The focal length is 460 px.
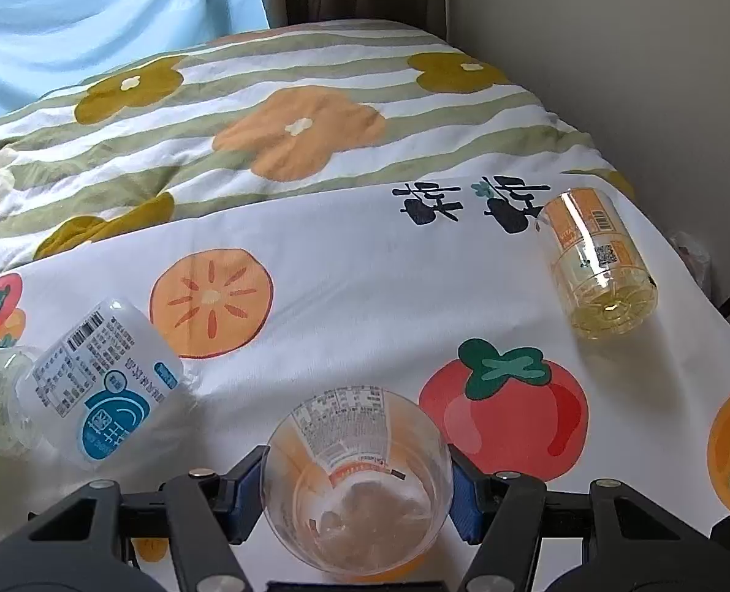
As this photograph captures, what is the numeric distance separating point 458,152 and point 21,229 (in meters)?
0.719

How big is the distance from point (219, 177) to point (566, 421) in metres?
0.583

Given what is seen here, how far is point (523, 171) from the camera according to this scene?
1.878ft

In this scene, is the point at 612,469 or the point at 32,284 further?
the point at 32,284

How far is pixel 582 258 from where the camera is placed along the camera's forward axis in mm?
247

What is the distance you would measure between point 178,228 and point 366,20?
1.110m

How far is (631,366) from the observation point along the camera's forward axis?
24.7 cm

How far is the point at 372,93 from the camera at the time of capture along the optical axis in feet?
2.628

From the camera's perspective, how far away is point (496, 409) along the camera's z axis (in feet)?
0.758

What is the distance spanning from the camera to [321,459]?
121mm

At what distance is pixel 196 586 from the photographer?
0.179ft

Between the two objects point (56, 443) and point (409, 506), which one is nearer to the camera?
point (409, 506)

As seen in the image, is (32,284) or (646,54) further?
(646,54)

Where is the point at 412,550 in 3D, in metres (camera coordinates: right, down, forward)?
(0.014, 0.070, 0.113)

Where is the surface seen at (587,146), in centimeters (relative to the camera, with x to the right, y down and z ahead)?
(34.6, -24.4, 63.1)

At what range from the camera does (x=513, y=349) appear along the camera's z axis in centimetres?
25.5

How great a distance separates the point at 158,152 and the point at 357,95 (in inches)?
14.51

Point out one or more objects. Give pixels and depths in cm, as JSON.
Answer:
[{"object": "wall", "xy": [672, 50], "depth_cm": 57.2}, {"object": "blue-labelled cup", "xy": [107, 379], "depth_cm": 18.0}, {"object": "striped flower quilt", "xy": [273, 111], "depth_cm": 76.2}, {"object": "orange label", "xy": [371, 469], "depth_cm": 11.7}]
